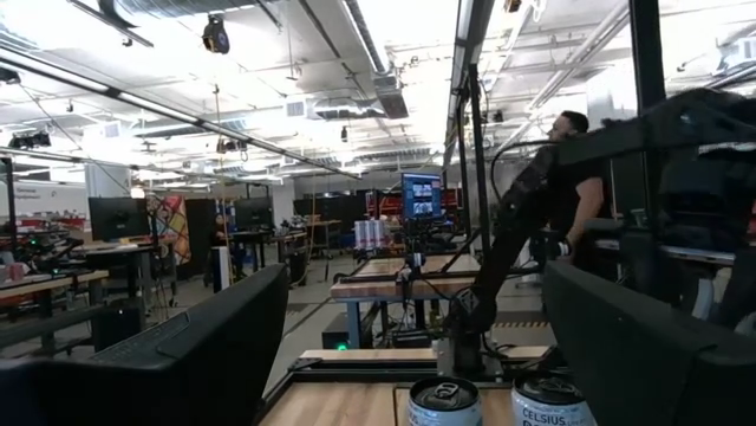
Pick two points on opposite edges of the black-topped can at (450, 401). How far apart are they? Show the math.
Real size ≈ 5.3 cm
Endpoints: (409, 401), (480, 401)
Size in the image = 480 - 409 = 71 px
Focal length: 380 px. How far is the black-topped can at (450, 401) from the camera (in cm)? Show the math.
Distance = focal length * real size / size in the image = 380 * 5.3 / 71 = 28.4 cm
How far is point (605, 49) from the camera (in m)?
3.920
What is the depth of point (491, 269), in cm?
67.3
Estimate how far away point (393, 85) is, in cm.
440.5
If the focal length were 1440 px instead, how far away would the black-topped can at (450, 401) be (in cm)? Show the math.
Distance = focal length * real size / size in the image = 1440 * 5.3 / 71 = 107.5 cm
